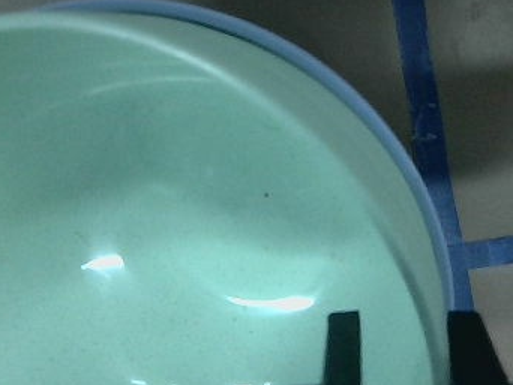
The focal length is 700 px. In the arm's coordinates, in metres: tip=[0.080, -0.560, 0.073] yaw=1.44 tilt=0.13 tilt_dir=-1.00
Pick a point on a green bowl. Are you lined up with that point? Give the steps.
Green bowl: at (126, 208)
Where the gripper would land: (406, 282)
Gap right in the image ≈ -0.091 m
Gap up in the image ≈ 0.013 m
Image right, in the arm's axes = (cos(yaw), sin(yaw)) = (cos(1.44), sin(1.44)) = (0.130, 0.991)
Image up, in the arm's axes = (-sin(yaw), cos(yaw)) = (-0.991, 0.130)
Move = gap right * image right + gap up * image up = -0.091 * (0.130, 0.991) + 0.013 * (-0.991, 0.130) = (-0.025, -0.088) m
Target = tip + move = (0.080, -0.560) + (-0.025, -0.088) = (0.055, -0.648) m
Distance to move = sqrt((-0.025)^2 + (-0.088)^2) = 0.091 m
Lined up (within 0.02 m)? 0.091 >= 0.02, so no
